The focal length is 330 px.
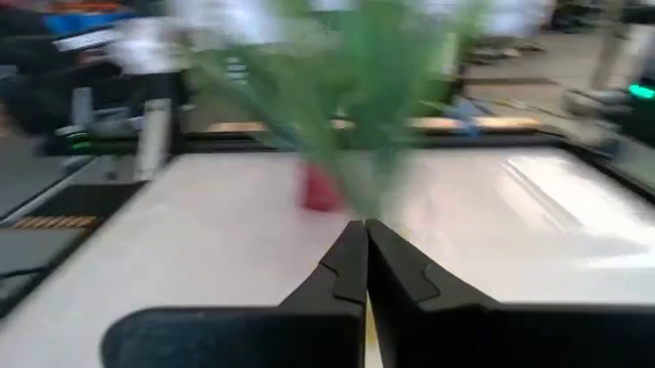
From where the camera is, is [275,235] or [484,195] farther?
[484,195]

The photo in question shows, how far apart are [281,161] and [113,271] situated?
1.108ft

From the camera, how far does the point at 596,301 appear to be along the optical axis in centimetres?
31.4

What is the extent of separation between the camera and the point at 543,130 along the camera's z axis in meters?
0.674

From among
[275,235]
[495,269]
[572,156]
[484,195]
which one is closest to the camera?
[495,269]

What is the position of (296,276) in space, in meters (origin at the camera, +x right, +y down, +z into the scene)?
(-0.033, 0.102, 0.359)

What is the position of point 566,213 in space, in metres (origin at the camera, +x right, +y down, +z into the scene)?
(0.326, 0.042, 0.449)

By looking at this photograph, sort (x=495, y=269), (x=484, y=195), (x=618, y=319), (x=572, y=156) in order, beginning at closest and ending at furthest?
(x=618, y=319) < (x=495, y=269) < (x=484, y=195) < (x=572, y=156)

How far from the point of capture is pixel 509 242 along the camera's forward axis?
397 mm

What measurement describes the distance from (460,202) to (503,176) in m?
0.127

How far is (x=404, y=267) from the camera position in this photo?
2.86 inches

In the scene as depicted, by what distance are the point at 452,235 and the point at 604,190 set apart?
28.2 centimetres

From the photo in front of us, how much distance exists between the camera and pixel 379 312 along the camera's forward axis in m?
0.084

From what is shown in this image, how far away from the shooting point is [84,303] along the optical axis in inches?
13.07

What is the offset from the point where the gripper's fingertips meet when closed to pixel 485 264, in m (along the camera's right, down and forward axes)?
(0.165, 0.072, 0.256)

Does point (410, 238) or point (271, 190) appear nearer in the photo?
point (410, 238)

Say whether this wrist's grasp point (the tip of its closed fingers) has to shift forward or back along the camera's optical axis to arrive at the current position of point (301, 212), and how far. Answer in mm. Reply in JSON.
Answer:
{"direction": "forward", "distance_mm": 364}

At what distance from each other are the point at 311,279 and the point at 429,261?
1.11 inches

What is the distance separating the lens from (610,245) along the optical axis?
0.385m

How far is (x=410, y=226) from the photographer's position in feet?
1.423

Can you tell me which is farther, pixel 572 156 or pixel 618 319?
pixel 572 156

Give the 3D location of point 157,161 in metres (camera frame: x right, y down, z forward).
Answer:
(-0.297, -0.037, 0.579)

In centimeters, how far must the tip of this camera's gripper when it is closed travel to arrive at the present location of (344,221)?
34.1

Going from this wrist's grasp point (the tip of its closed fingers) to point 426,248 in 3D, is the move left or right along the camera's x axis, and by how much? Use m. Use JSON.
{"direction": "right", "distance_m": 0.107}

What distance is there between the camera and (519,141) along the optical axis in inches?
25.80

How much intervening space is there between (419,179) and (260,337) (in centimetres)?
54.2

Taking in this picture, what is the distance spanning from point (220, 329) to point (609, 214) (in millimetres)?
566
